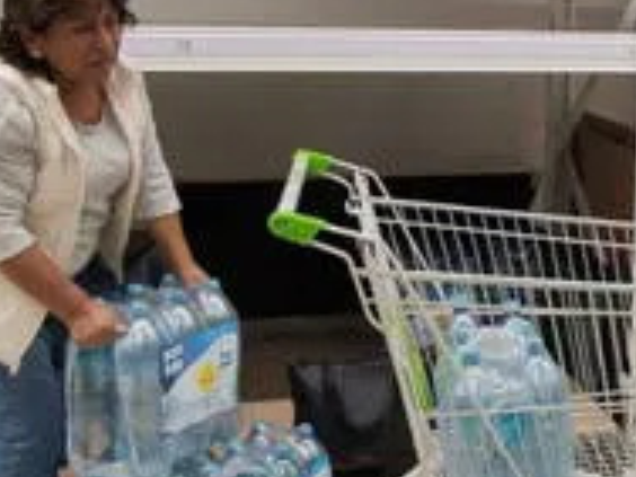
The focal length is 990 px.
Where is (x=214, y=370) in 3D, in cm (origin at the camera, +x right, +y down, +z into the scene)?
(-19, 26, 214)

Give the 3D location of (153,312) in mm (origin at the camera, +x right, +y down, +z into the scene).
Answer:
(-307, 145, 2145)

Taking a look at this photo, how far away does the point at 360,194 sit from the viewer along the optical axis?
1806mm

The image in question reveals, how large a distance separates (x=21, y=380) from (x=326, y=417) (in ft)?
2.45

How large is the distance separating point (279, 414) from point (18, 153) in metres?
1.18

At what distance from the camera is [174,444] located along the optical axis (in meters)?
2.17

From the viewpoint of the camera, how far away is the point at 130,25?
2.16m

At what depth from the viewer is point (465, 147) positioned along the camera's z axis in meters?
3.60

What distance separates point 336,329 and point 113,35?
1.78 meters

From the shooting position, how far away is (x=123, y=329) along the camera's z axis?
2097mm

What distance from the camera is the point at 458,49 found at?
2.32 meters

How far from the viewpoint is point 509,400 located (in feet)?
5.47

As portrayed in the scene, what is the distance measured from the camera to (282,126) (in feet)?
11.6

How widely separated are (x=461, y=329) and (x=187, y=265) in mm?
804

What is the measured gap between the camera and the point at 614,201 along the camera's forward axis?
3.05 meters

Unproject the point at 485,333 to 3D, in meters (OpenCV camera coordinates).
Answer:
(0.30, 0.17, 1.73)

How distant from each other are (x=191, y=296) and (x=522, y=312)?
0.80 m

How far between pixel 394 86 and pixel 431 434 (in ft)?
6.72
